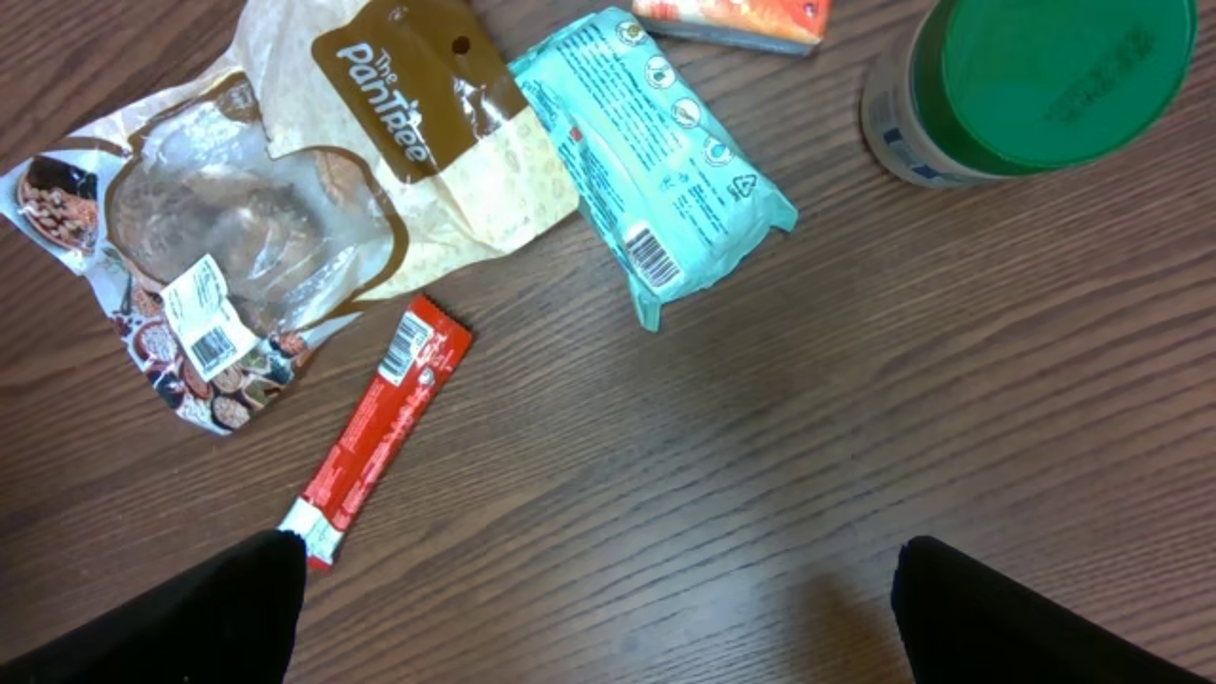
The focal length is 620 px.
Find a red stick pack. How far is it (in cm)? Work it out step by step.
Location: (428, 350)
Endpoints: (350, 421), (399, 450)
Span in pixels = √((399 − 350)² + (450 − 421)²) = 57 px
Real span ≈ 2.8 cm
Depth = focal length × real span / span in pixels = 620 × 2.8 / 57 = 30.5 cm
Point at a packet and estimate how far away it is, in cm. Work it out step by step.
Location: (681, 206)
Endpoints: (549, 38), (725, 274)
Span in pixels = √((725 − 549)² + (274 − 38)²) = 294 px
Real span ≈ 11.9 cm
Depth = focal length × real span / span in pixels = 620 × 11.9 / 294 = 25.1 cm
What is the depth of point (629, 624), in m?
0.311
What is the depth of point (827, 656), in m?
0.300
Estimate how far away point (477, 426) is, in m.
0.303
